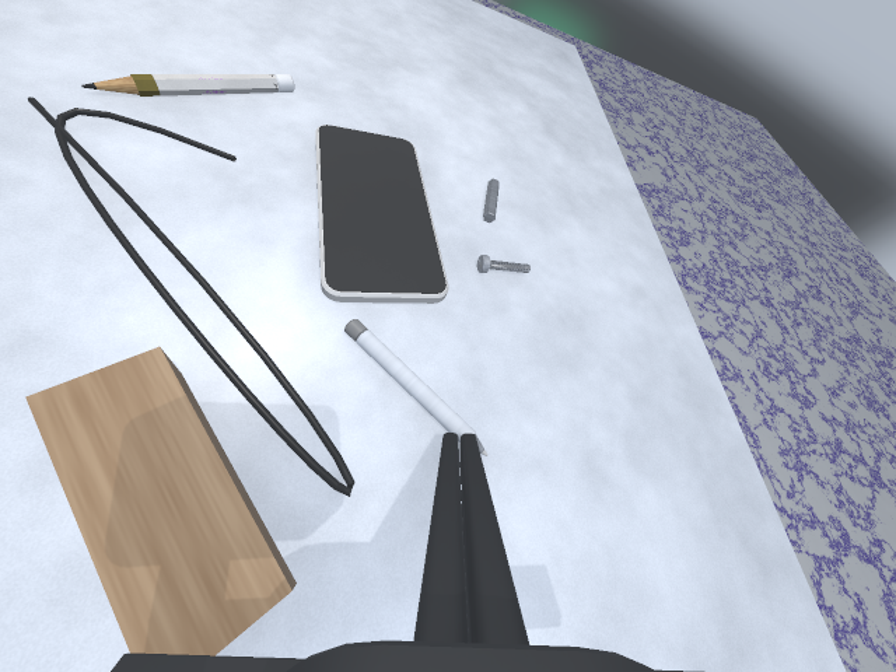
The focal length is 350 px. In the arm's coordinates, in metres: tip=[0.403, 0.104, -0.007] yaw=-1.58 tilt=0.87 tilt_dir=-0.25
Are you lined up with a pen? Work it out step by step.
Pen: at (409, 381)
Where the gripper would land if it went straight down: (452, 448)
Offset right in the picture ~ -0.025 m
Offset up in the picture ~ 0.027 m
Picture right, in the arm's axes = (cos(yaw), sin(yaw)) = (cos(-1.58), sin(-1.58)) = (-0.009, -1.000)
Picture up, in the arm's axes = (-sin(yaw), cos(yaw)) = (1.000, -0.009)
Move = offset right * picture right + offset up * picture up = -0.025 * (-0.009, -1.000) + 0.027 * (1.000, -0.009) = (0.027, 0.025) m
New position = tip + move = (0.403, 0.104) + (0.027, 0.025) = (0.430, 0.129) m
Distance to move = sqrt(0.027**2 + 0.025**2) = 0.037 m
Lined up (within 0.02 m)? 0.037 >= 0.02, so no
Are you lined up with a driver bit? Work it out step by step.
Driver bit: at (490, 200)
Where the gripper would land if it went straight down: (452, 448)
Offset right in the picture ~ 0.022 m
Offset up in the picture ~ 0.176 m
Picture right, in the arm's axes = (cos(yaw), sin(yaw)) = (cos(-1.58), sin(-1.58)) = (-0.009, -1.000)
Picture up, in the arm's axes = (-sin(yaw), cos(yaw)) = (1.000, -0.009)
Move = offset right * picture right + offset up * picture up = 0.022 * (-0.009, -1.000) + 0.176 * (1.000, -0.009) = (0.176, -0.024) m
New position = tip + move = (0.403, 0.104) + (0.176, -0.024) = (0.579, 0.080) m
Distance to move = sqrt(0.176**2 + (-0.024)**2) = 0.178 m
Lined up (within 0.02 m)? 0.178 >= 0.02, so no
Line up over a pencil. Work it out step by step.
Pencil: at (196, 84)
Where the gripper would land if it went straight down: (452, 448)
Offset right in the picture ~ -0.178 m
Offset up in the picture ~ 0.204 m
Picture right, in the arm's axes = (cos(yaw), sin(yaw)) = (cos(-1.58), sin(-1.58)) = (-0.009, -1.000)
Picture up, in the arm's axes = (-sin(yaw), cos(yaw)) = (1.000, -0.009)
Move = offset right * picture right + offset up * picture up = -0.178 * (-0.009, -1.000) + 0.204 * (1.000, -0.009) = (0.206, 0.176) m
New position = tip + move = (0.403, 0.104) + (0.206, 0.176) = (0.609, 0.280) m
Distance to move = sqrt(0.206**2 + 0.176**2) = 0.271 m
Already lined up (within 0.02 m)? 0.271 >= 0.02, so no
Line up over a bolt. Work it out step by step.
Bolt: at (500, 266)
Where the gripper would land if it went straight down: (452, 448)
Offset right in the picture ~ 0.027 m
Offset up in the picture ~ 0.115 m
Picture right, in the arm's axes = (cos(yaw), sin(yaw)) = (cos(-1.58), sin(-1.58)) = (-0.009, -1.000)
Picture up, in the arm's axes = (-sin(yaw), cos(yaw)) = (1.000, -0.009)
Move = offset right * picture right + offset up * picture up = 0.027 * (-0.009, -1.000) + 0.115 * (1.000, -0.009) = (0.115, -0.028) m
New position = tip + move = (0.403, 0.104) + (0.115, -0.028) = (0.518, 0.076) m
Distance to move = sqrt(0.115**2 + (-0.028)**2) = 0.118 m
Already lined up (within 0.02 m)? 0.118 >= 0.02, so no
